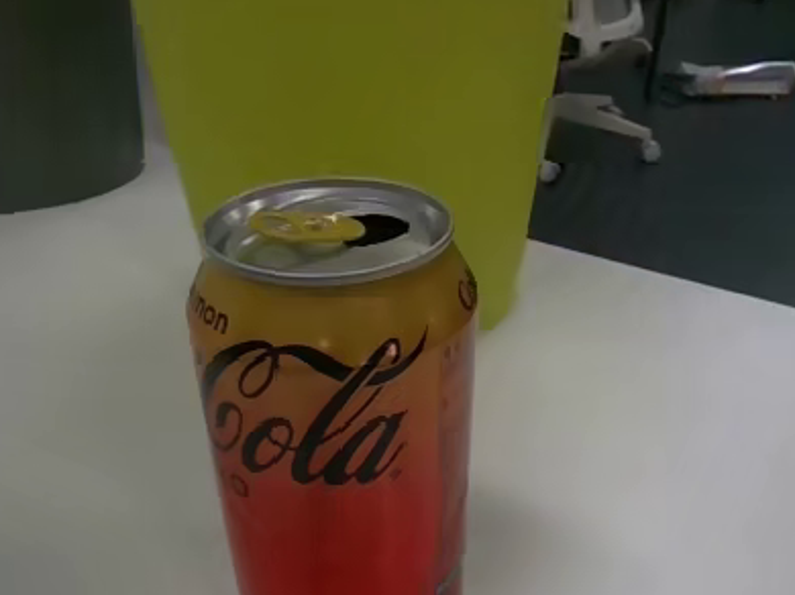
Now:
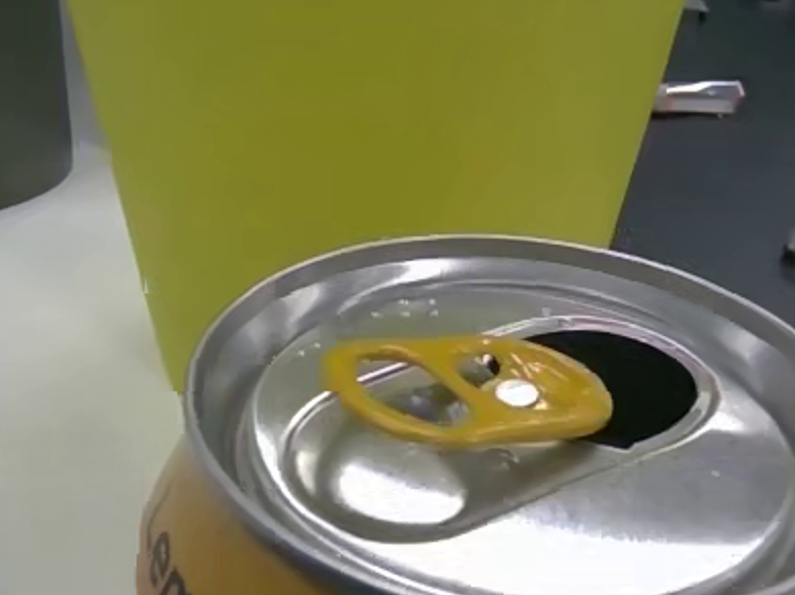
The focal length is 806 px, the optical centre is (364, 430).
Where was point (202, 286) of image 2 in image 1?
hidden
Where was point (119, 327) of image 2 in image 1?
[182, 280]
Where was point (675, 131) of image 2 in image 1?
[725, 114]
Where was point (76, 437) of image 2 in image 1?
[152, 351]
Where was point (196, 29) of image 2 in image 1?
[226, 71]
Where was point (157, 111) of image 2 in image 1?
[204, 122]
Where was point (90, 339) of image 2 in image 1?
[161, 289]
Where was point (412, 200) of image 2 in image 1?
[370, 175]
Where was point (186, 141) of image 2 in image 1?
[223, 141]
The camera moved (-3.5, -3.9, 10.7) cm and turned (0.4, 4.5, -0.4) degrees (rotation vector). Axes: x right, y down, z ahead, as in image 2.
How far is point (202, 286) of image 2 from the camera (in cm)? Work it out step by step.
In image 1: hidden, so can't triangulate
Estimated depth: about 24.3 cm
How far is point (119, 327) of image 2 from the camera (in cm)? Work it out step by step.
In image 1: (182, 280)
Lens distortion: small
With the camera's turn undone = (182, 280) rotated by (-0.4, -4.5, 0.4) degrees = (115, 281)
Shift in y = 281 - 327 = -46 px
Pixels from centre = 281 - 430 = -149 px
Depth = (focal length * move down - pixels from centre * move ahead) / shift = (806 * (-3.9) - (-149) * 10.7) / (-46) = (-3143.4 - (-1594.3)) / (-46) = -1549.1 / (-46) = 33.7 cm
